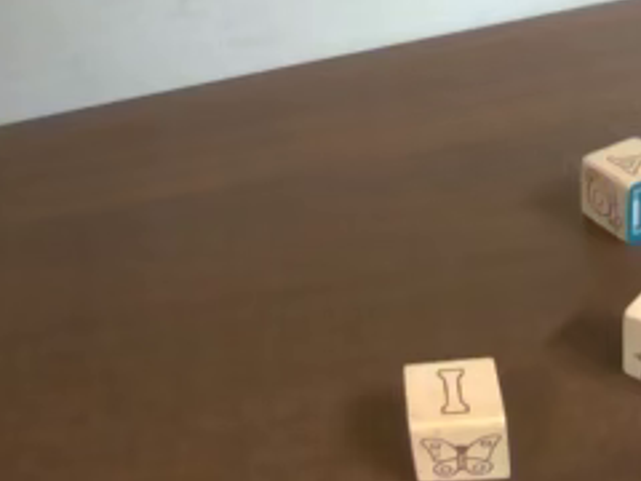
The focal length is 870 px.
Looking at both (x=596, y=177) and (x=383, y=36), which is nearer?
(x=596, y=177)

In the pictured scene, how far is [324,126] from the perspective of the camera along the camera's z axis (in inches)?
20.88

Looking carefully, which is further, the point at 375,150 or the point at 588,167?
the point at 375,150

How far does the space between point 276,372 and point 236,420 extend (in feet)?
0.095

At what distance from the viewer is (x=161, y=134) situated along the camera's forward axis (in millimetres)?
564

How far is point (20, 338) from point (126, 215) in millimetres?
106

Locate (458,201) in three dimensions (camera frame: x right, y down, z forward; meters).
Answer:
(0.066, -0.020, 0.440)

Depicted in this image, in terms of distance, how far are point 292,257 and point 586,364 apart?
146 mm

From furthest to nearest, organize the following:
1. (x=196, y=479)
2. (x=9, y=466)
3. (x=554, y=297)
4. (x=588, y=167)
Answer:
(x=588, y=167), (x=554, y=297), (x=9, y=466), (x=196, y=479)

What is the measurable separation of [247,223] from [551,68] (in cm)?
21.9

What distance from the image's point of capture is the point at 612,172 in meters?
0.383

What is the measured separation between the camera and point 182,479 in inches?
12.58

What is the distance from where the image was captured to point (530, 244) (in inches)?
15.80

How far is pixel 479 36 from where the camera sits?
60.2cm

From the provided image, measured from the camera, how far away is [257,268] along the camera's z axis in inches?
16.61

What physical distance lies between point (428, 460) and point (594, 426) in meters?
0.062

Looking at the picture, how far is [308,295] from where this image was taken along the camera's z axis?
1.305 feet

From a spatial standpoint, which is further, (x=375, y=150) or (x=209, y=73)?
(x=209, y=73)

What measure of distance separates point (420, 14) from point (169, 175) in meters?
0.217

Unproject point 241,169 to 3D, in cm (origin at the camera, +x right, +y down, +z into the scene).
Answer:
(-4.8, -4.2, 50.7)

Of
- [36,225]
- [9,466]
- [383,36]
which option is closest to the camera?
[9,466]

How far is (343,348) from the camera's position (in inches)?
14.38

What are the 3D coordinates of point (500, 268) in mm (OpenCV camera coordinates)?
(77, 12, 392)
